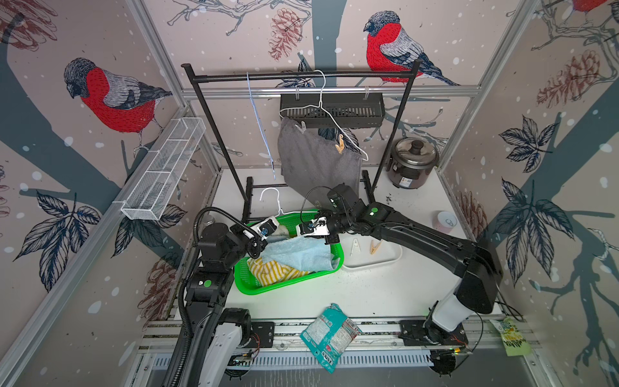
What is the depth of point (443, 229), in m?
0.953
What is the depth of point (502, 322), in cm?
75.6
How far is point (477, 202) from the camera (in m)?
0.980
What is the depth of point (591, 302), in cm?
57.4
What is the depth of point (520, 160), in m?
0.749
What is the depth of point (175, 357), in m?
0.426
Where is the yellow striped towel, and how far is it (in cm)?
(267, 272), 81.8 cm
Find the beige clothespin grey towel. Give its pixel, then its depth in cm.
(303, 128), 81.8 cm
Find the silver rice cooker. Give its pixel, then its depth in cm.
(413, 159), 100.5 cm
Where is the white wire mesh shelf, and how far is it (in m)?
(147, 197), 0.719 m
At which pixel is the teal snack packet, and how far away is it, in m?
(329, 335), 0.717 m
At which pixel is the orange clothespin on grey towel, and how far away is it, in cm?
(340, 148), 75.5 cm
